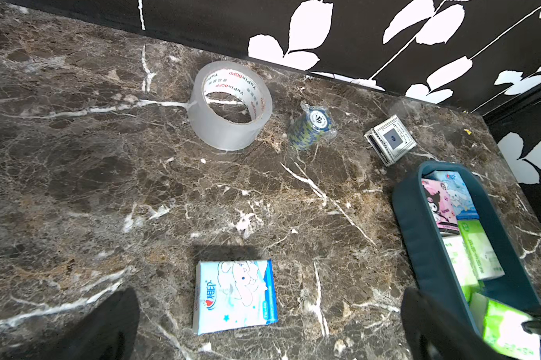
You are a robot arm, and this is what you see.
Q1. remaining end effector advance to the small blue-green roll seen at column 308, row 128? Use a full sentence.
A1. Only counting the approach direction, the small blue-green roll seen at column 308, row 128 is forward of the fingertip plane by 0.262 metres.

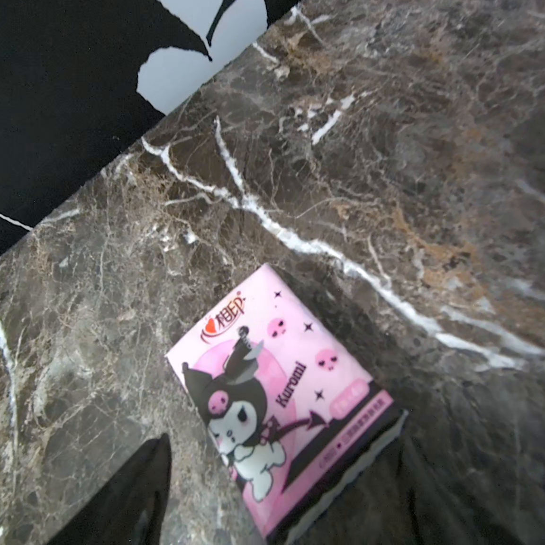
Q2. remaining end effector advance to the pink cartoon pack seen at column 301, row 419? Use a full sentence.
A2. Only counting the approach direction, the pink cartoon pack seen at column 301, row 419 is forward of the fingertip plane by 0.005 metres.

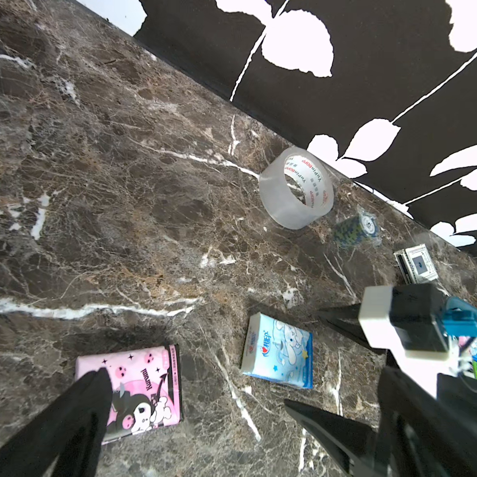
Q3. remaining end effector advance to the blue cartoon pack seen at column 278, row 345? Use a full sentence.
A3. Only counting the approach direction, the blue cartoon pack seen at column 278, row 345 is forward of the fingertip plane by 0.129 metres.

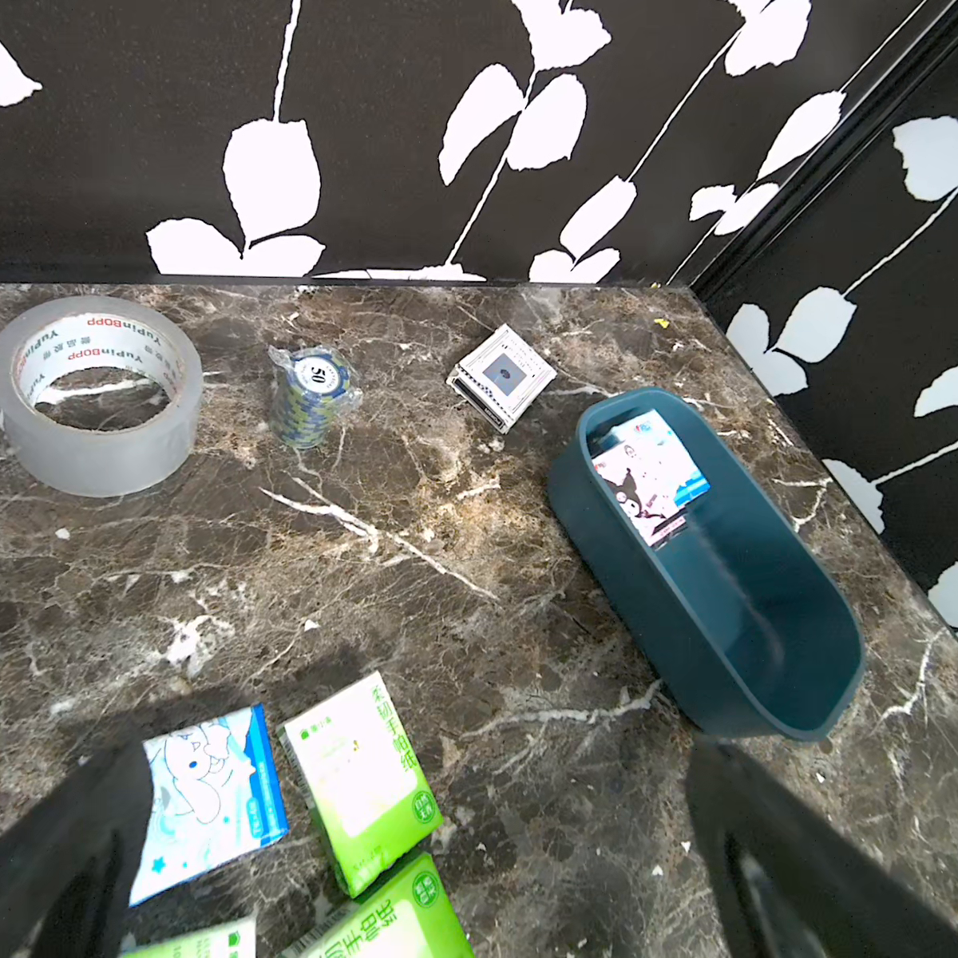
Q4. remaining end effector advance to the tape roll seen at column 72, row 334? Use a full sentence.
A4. Only counting the approach direction, the tape roll seen at column 72, row 334 is forward of the fingertip plane by 0.242 metres.

